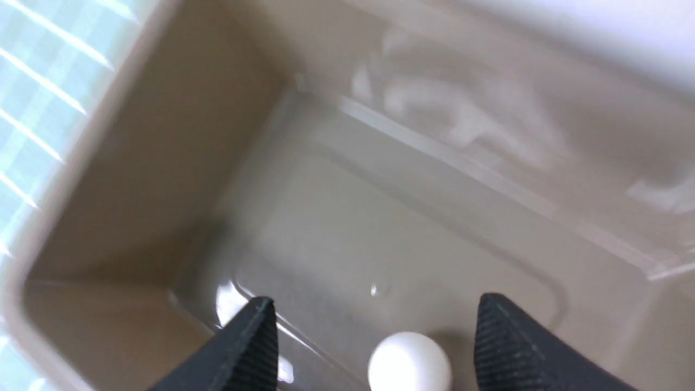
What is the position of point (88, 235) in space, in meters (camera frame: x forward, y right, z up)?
(0.247, -0.134, -0.016)

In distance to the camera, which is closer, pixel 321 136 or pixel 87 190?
pixel 87 190

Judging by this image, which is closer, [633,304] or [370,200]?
[633,304]

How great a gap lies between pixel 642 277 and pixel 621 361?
0.04m

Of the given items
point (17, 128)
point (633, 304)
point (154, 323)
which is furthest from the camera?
point (17, 128)

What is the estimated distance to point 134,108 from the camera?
23.5cm

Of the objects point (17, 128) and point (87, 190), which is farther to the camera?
point (17, 128)

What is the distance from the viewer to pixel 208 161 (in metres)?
0.29

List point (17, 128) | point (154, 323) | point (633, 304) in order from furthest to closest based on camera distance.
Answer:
point (17, 128) → point (154, 323) → point (633, 304)

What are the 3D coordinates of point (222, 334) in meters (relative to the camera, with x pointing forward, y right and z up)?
(0.096, -0.026, -0.025)

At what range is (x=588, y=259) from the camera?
23.9cm

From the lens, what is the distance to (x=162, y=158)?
260 mm

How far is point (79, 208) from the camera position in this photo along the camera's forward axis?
9.36 inches

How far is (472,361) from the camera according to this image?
24.7 centimetres

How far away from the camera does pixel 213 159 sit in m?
0.29

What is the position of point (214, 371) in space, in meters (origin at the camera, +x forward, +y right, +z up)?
(0.083, -0.024, -0.028)

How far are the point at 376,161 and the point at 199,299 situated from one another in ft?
0.44

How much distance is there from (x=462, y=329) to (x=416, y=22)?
15.0 centimetres

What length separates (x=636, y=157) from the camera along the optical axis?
0.20 metres

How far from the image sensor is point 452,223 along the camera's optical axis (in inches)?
10.32

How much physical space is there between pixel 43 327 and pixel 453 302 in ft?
0.64

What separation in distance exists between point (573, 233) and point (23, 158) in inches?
15.11
